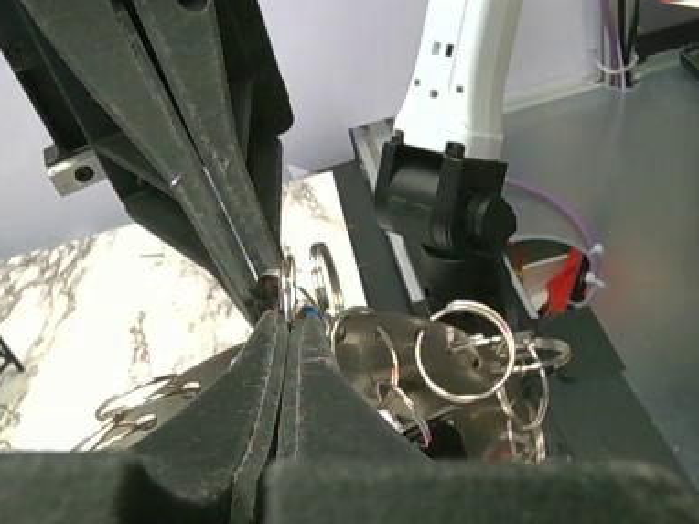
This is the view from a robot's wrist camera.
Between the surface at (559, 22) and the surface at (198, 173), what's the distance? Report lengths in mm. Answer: 690 millimeters
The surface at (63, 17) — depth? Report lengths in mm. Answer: 156 millimeters
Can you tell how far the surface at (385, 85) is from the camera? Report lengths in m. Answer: 0.791 meters
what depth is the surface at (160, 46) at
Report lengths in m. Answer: 0.163 meters
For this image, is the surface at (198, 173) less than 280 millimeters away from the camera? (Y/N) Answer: Y
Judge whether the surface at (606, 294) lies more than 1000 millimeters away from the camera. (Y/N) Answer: N
